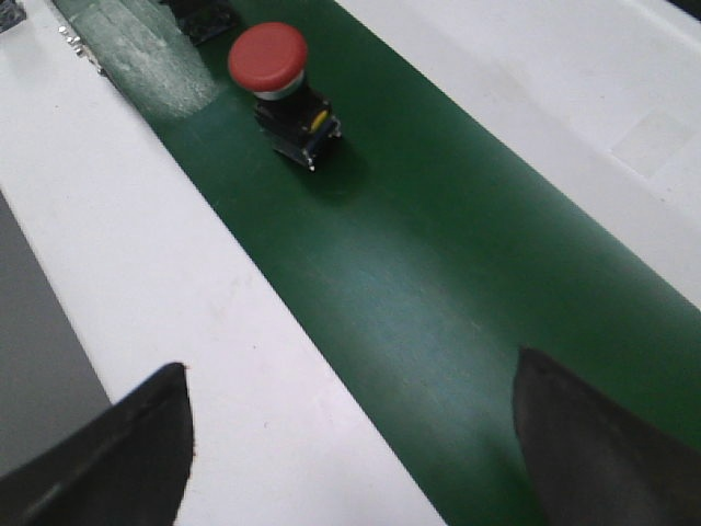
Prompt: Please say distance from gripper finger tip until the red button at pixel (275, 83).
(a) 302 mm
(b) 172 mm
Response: (b) 172 mm

